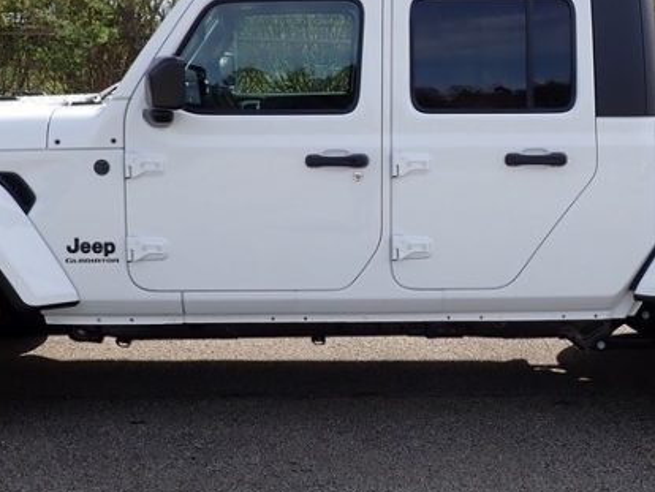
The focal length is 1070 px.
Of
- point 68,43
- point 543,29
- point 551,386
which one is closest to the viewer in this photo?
point 543,29

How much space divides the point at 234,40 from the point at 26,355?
2.55 meters

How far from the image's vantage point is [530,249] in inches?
175

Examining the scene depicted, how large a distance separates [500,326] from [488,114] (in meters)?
0.92

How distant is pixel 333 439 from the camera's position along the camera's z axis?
4.70 metres

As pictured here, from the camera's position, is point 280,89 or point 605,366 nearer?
point 280,89

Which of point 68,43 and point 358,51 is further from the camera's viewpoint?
point 68,43

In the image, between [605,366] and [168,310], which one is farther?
[605,366]

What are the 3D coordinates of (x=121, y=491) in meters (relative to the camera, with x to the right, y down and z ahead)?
(-0.78, 0.92, 4.21)

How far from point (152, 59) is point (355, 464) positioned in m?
1.87

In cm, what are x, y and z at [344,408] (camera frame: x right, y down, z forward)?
(8, 76, 509)

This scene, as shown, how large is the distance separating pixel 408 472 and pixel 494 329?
2.42ft

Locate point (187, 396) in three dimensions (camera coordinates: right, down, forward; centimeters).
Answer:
(-67, 72, 533)

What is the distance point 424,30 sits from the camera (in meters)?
4.48

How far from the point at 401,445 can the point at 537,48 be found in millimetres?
1786

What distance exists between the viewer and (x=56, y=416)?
506cm

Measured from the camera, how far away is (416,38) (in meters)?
4.47

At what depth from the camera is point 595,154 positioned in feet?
14.3

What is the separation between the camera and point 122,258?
4524 millimetres

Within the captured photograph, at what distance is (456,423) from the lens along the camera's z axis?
486 cm

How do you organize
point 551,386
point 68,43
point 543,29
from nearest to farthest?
point 543,29, point 551,386, point 68,43

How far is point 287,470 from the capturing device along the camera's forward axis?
14.3 feet

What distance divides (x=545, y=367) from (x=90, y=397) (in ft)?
7.61
